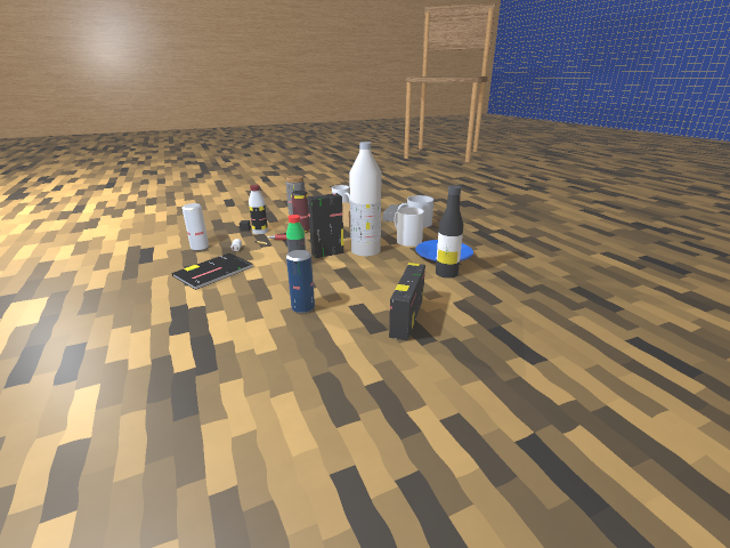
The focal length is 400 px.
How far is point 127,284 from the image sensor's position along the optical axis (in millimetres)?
1022

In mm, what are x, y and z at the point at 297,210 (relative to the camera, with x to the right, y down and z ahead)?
(-220, -205, 1308)

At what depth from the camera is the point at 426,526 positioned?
1.545 ft

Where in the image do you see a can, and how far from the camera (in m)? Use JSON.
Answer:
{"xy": [301, 208], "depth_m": 1.305}

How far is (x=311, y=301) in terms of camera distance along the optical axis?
891mm

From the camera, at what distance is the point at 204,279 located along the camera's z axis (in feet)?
3.365

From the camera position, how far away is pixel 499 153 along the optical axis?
267.8 centimetres

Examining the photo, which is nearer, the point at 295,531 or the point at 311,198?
the point at 295,531

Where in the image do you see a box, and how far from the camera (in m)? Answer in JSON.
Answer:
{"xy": [406, 301], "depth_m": 0.762}

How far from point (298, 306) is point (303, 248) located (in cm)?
25.2

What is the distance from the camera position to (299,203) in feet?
4.255

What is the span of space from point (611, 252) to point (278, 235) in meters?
1.007

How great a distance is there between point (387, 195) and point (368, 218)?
66.6cm

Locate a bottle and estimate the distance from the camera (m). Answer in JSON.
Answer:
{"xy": [365, 203], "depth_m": 1.106}

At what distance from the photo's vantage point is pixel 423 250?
46.60 inches

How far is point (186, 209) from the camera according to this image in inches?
45.55

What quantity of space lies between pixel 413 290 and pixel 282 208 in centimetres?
95.5

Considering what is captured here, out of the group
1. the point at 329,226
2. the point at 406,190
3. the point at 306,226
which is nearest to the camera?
the point at 329,226

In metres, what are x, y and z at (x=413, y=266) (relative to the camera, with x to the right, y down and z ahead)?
(0.108, -0.017, 0.898)

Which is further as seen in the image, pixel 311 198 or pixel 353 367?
pixel 311 198
